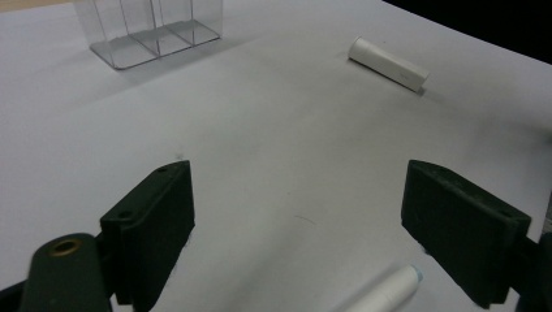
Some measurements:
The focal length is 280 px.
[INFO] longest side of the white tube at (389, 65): 8.8 centimeters
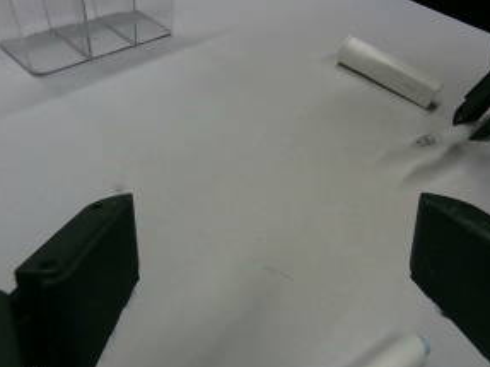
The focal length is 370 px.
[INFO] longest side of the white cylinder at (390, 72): 8.7 centimeters
